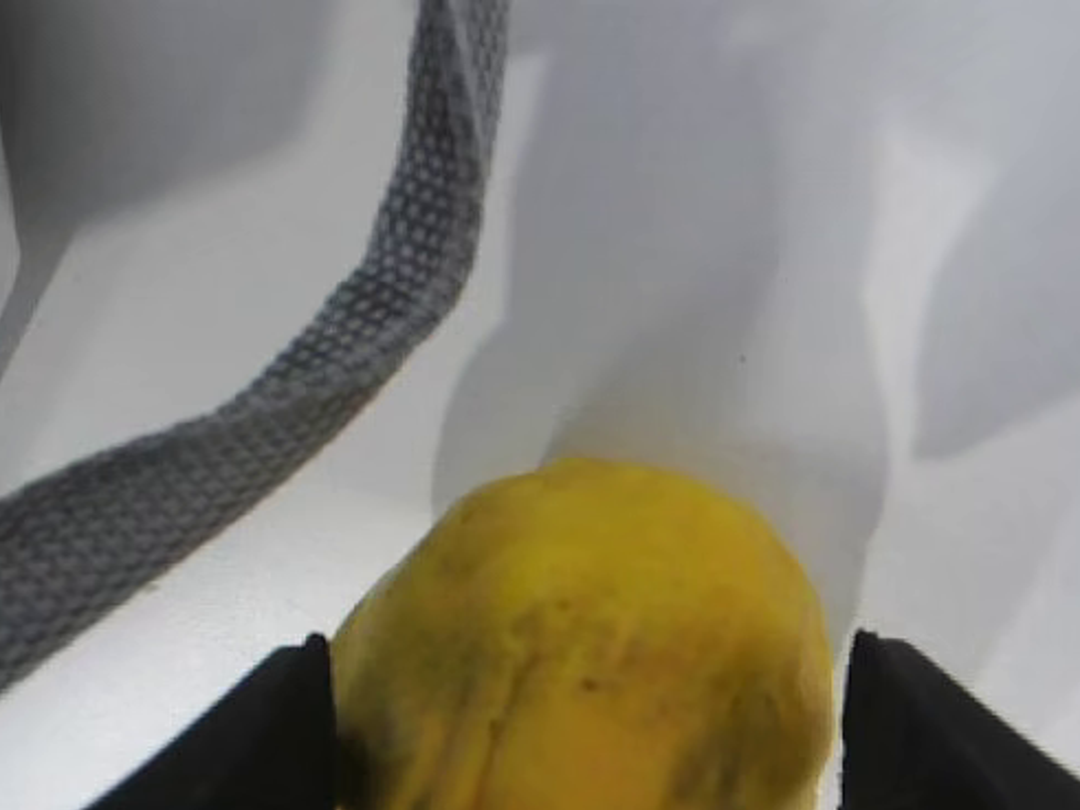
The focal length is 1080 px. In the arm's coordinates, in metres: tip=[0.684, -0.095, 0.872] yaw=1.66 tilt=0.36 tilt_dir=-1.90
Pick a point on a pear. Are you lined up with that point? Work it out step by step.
Pear: at (588, 751)
Where the gripper would land: (581, 714)
Gap right in the image ≈ 0.005 m
Gap up in the image ≈ 0.005 m (measured parallel to the ground, though from here the point appears below the landing spot)
Image right, in the arm's axes = (cos(yaw), sin(yaw)) = (cos(1.66), sin(1.66)) = (-0.089, 0.996)
Image up, in the arm's axes = (-sin(yaw), cos(yaw)) = (-0.996, -0.089)
Move = gap right × image right + gap up × image up = 0.005 × (-0.089, 0.996) + 0.005 × (-0.996, -0.089) = (-0.005, 0.005) m
Target = tip + move = (0.684, -0.095) + (-0.005, 0.005) = (0.679, -0.090) m
Distance to move = √((-0.005)² + 0.005²) = 0.007 m
Lined up (within 0.02 m)? 0.007 < 0.02, so yes
